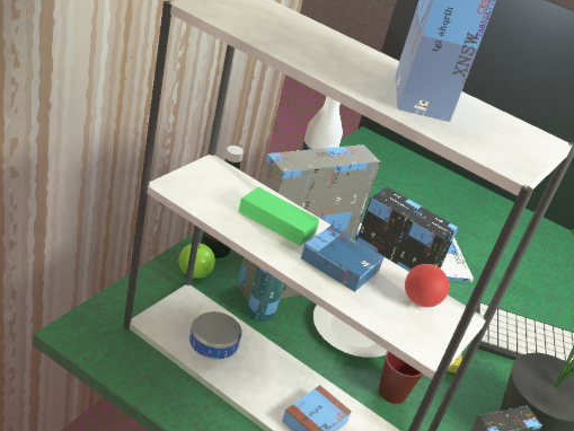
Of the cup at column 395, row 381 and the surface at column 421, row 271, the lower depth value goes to the surface at column 421, row 271.
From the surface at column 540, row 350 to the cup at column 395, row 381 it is 0.37m.
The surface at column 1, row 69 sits 1.31m from the camera.
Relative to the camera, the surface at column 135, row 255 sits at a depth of 1.21m.
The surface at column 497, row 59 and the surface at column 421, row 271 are 0.97m apart.
